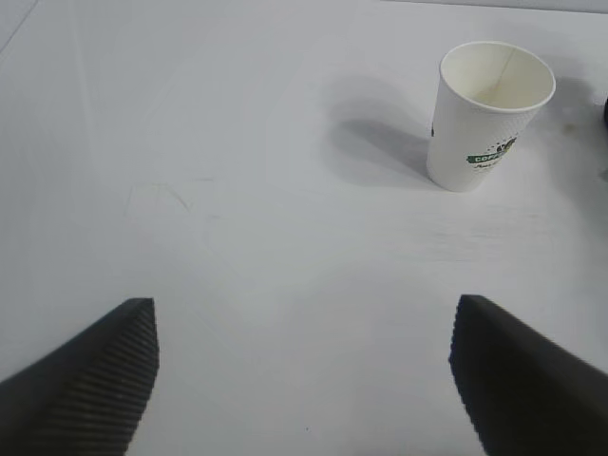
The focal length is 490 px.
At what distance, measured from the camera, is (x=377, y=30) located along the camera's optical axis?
1.995ft

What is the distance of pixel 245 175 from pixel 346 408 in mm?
226

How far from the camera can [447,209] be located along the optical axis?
441 mm

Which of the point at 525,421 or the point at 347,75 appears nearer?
the point at 525,421

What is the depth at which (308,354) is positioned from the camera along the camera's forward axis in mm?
354

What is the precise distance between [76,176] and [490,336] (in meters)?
0.43

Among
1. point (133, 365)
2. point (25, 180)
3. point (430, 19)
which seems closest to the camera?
point (133, 365)

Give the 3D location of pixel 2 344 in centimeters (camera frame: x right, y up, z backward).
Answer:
(-21.9, -9.2, -35.3)

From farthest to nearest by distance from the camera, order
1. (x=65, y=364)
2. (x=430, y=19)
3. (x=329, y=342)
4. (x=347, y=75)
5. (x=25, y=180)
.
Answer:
(x=430, y=19) → (x=347, y=75) → (x=25, y=180) → (x=329, y=342) → (x=65, y=364)

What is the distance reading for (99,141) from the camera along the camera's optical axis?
1.559 feet

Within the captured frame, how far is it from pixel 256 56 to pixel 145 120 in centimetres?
15.3

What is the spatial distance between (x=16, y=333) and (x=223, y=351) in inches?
5.93

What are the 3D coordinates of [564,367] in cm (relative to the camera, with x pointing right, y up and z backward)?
(4.4, -2.7, -8.6)

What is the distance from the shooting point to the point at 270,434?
12.60 inches

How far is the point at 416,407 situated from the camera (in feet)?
1.10

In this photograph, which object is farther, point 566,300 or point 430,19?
point 430,19

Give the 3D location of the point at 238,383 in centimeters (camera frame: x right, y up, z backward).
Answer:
(-4.9, -11.6, -33.9)

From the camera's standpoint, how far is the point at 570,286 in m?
0.40

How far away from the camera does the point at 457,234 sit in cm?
42.5

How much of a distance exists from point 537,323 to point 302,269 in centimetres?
18.5

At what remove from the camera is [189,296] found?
1.242ft

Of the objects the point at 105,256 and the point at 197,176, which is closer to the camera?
the point at 105,256

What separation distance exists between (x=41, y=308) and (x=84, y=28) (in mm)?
362
